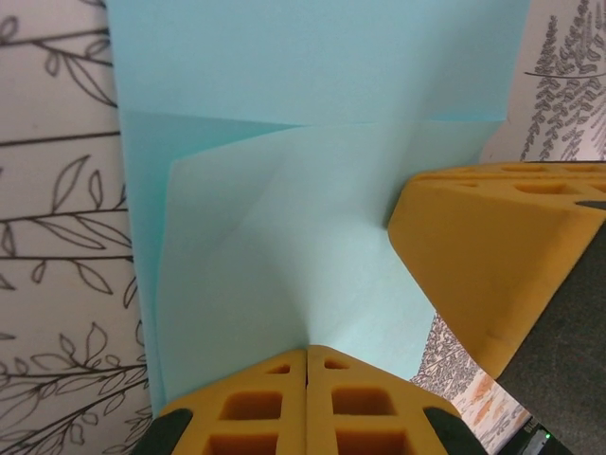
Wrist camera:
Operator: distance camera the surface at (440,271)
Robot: 3.0 inches
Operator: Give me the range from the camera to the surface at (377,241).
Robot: 3.6 inches
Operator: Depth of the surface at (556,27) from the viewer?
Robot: 4.2 inches
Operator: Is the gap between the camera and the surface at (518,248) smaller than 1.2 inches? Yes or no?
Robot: no
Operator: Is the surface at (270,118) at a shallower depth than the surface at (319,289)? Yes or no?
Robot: yes
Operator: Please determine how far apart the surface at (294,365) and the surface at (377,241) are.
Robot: 1.4 inches
